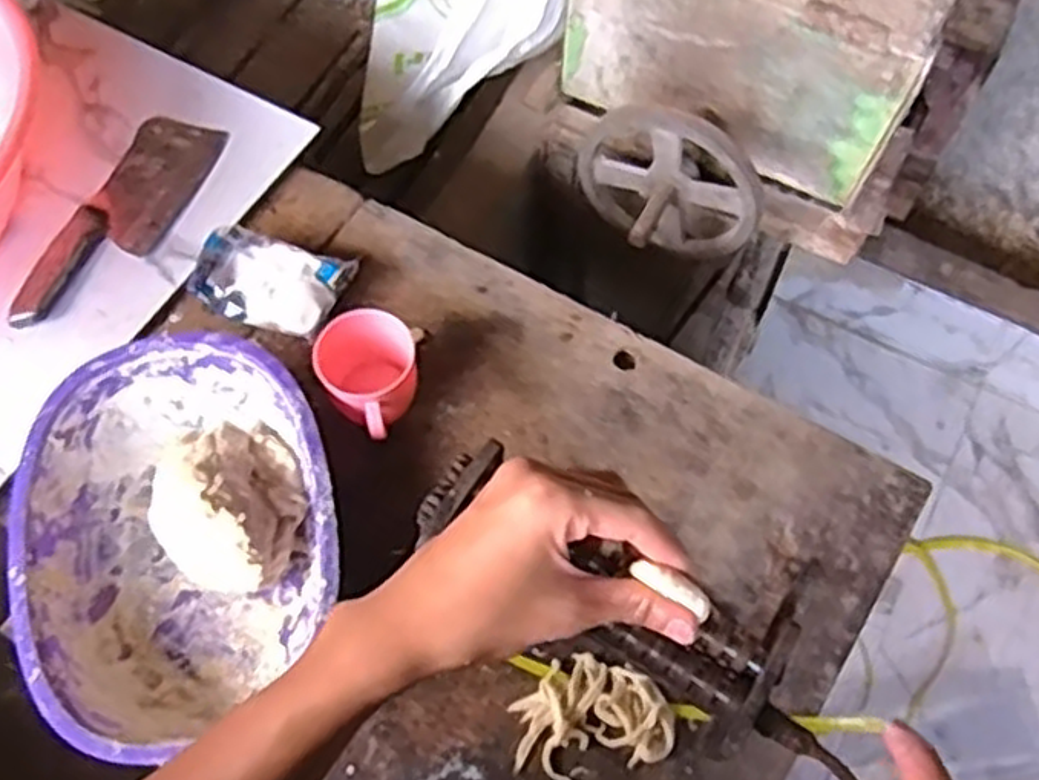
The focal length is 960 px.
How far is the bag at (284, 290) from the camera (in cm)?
80.0
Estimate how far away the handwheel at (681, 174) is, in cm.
100.1
